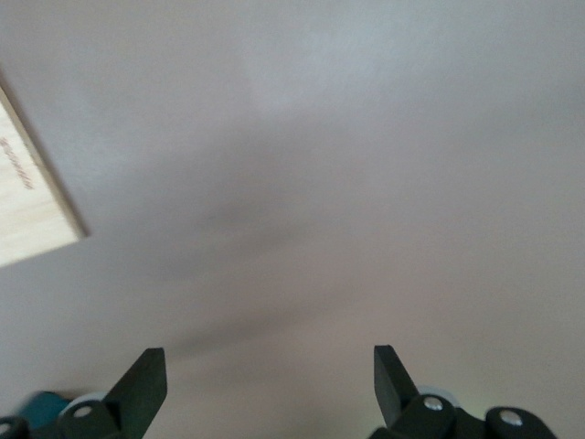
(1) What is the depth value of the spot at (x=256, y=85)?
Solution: Roughly 42.9 centimeters.
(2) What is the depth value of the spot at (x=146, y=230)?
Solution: Roughly 49.5 centimeters.
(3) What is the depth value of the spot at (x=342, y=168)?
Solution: Roughly 46.0 centimeters.
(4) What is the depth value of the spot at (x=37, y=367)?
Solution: Roughly 57.6 centimeters.
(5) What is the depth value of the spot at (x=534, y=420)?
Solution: Roughly 9.4 centimeters.
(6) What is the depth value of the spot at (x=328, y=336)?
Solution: Roughly 54.6 centimeters.
